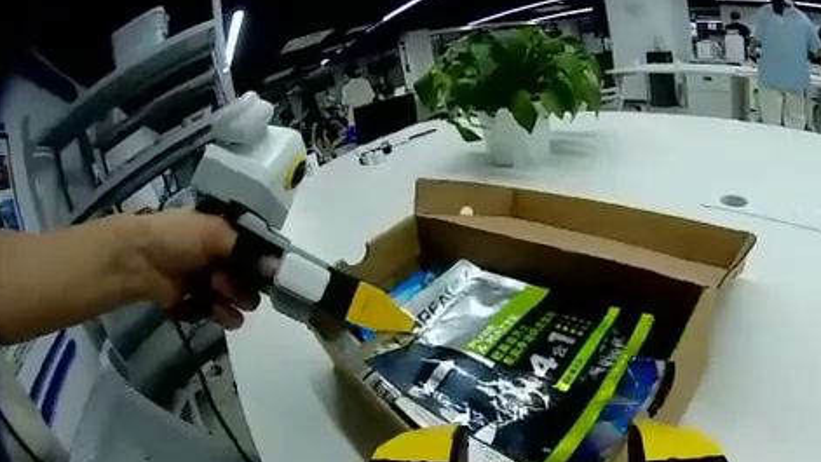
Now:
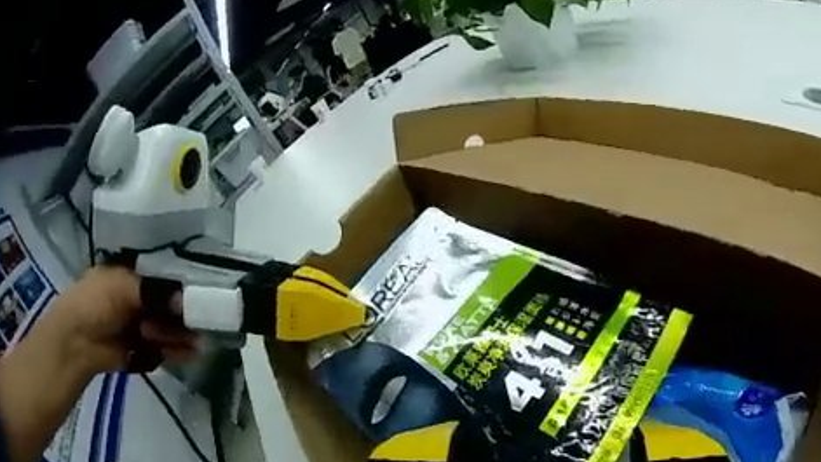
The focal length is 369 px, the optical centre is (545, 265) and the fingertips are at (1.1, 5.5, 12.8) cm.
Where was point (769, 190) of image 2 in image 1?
[670, 258]
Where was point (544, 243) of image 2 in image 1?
[539, 279]
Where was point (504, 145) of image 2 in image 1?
[488, 218]
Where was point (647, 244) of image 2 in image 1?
[605, 276]
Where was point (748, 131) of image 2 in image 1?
[663, 221]
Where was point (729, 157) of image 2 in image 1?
[648, 239]
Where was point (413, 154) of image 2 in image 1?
[426, 210]
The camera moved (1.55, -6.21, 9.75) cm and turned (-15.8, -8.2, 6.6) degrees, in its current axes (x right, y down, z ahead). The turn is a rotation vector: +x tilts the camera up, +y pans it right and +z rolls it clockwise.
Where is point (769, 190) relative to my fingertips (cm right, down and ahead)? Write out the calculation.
Same point in image 1: (670, 258)
Lens distortion: too large to triangulate
Estimated depth ≈ 19.0 cm
Right of the camera ≈ 13.5 cm
Down from the camera ≈ -4.5 cm
Offset = (right, down, depth) - fingertips = (13.5, -4.5, 19.0) - (1.1, 5.5, 12.8) = (12.4, -10.0, 6.2) cm
Is that point where the fingertips would close? no
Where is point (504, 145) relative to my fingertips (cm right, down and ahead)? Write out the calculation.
Same point in image 1: (488, 218)
Lens distortion: too large to triangulate
Estimated depth ≈ 29.6 cm
Right of the camera ≈ -3.4 cm
Down from the camera ≈ -10.1 cm
Offset = (right, down, depth) - fingertips = (-3.4, -10.1, 29.6) - (1.1, 5.5, 12.8) = (-4.5, -15.6, 16.8) cm
Is that point where the fingertips would close? no
